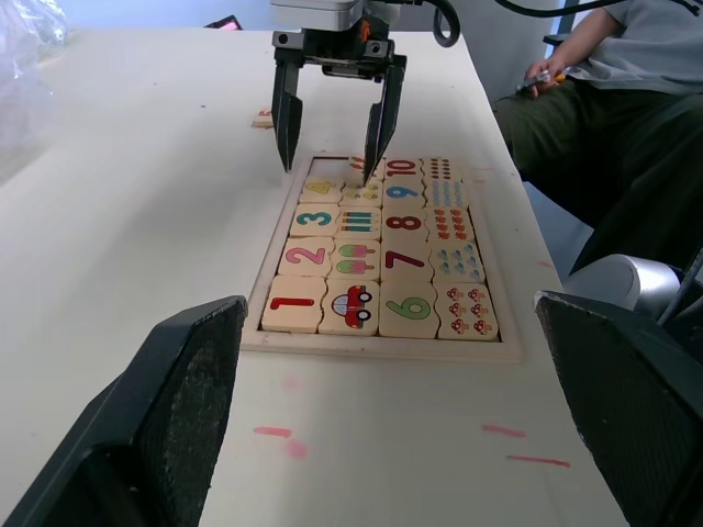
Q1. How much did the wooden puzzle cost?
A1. Can't tell from the photo.

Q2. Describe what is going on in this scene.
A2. A wooden number puzzle in a tray sits on a white table, with a black robot gripper reaching over its far end. Dark gripper jaws show at the lower left and right edges of the view. A person in dark trousers sits beside the table on the right, and there is clear plastic at the far left.

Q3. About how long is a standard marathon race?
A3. A marathon is about 42 kilometres, or roughly 26 miles, long.

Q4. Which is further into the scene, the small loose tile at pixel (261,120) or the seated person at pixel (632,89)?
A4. The seated person

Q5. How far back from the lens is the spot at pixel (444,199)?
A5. Approximately 11.6 inches

